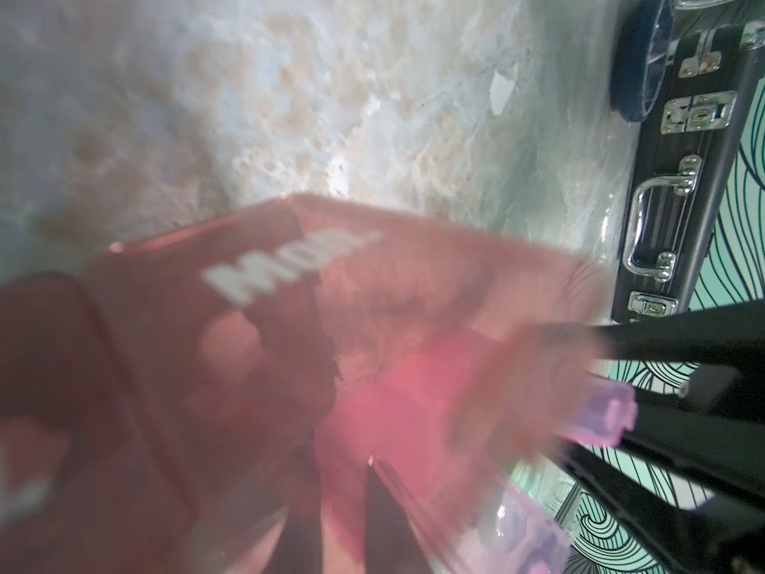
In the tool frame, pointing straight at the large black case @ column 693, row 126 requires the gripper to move up.
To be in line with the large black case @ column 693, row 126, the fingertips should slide 30.5cm right.
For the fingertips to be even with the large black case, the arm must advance 24.5cm.
